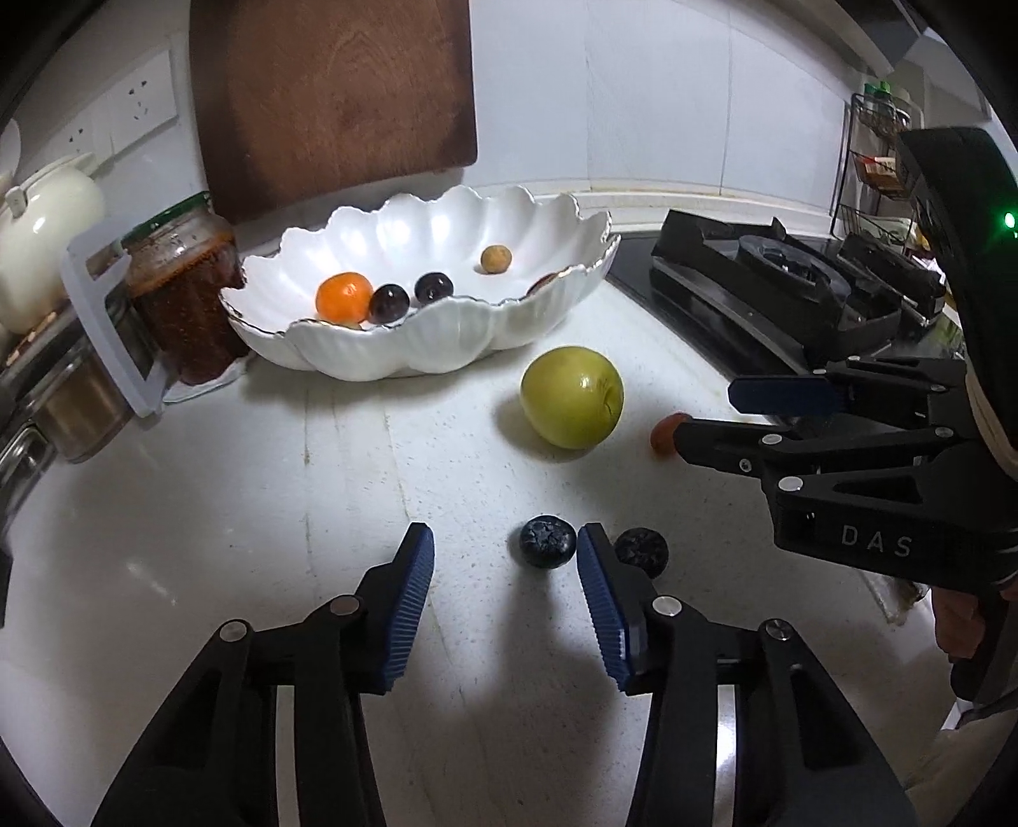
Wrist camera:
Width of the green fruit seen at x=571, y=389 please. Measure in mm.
46 mm.
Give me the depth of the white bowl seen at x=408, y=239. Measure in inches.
13.7 in.
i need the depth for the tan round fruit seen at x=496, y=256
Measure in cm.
30.1 cm.
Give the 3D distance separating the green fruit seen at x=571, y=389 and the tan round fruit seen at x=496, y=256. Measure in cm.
19.2 cm.
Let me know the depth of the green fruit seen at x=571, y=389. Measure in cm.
16.1 cm.
